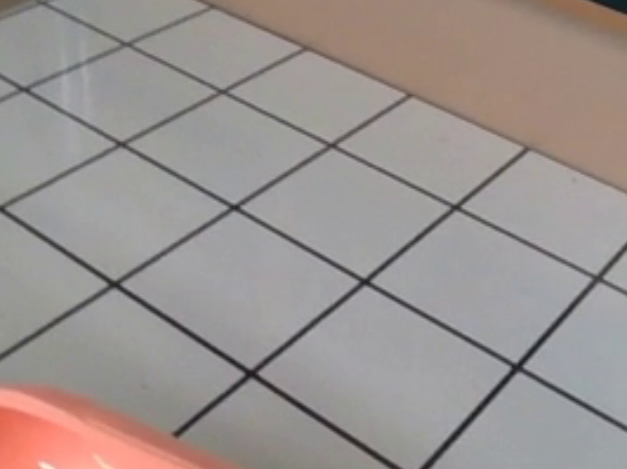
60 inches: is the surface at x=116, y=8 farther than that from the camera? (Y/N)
N
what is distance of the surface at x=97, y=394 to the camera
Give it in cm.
44.8 centimeters
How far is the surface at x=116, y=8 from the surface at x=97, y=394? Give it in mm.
429 millimeters
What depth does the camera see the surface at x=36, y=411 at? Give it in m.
0.107 meters
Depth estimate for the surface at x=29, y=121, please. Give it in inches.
25.1 inches
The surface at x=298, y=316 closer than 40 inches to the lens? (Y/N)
Y
